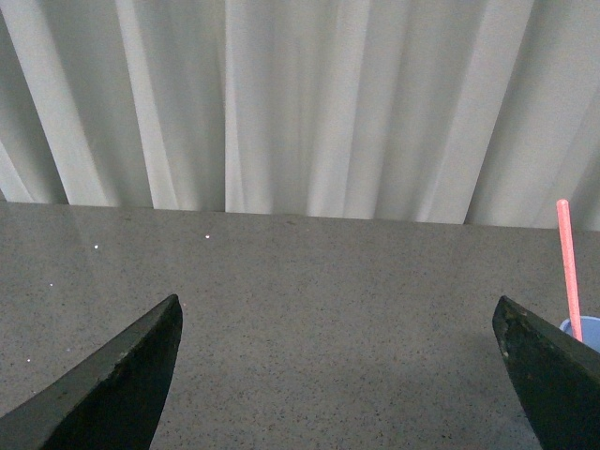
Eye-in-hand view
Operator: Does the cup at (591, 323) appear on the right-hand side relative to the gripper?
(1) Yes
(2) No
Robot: 1
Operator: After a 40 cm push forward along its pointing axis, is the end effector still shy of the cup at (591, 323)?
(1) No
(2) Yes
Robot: 1
